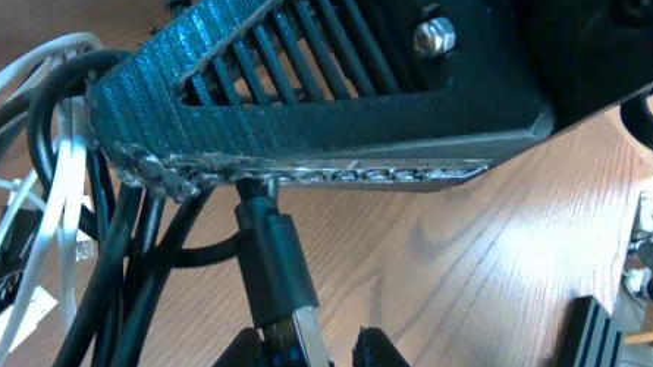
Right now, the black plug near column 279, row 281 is 2.0 cm from the gripper tips.
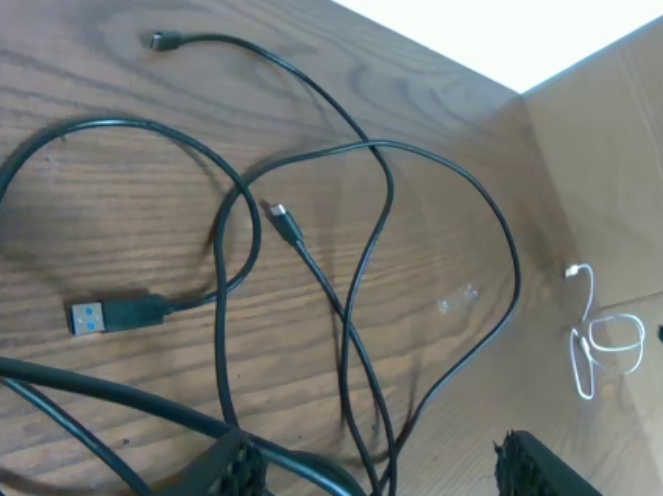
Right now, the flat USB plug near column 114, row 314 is 17.6 cm from the gripper tips.
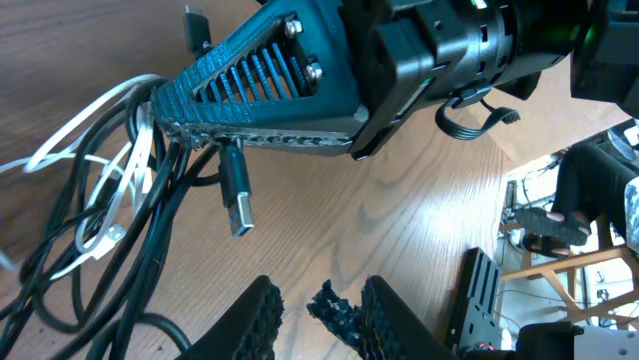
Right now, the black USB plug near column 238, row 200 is 4.5 cm from the gripper tips.
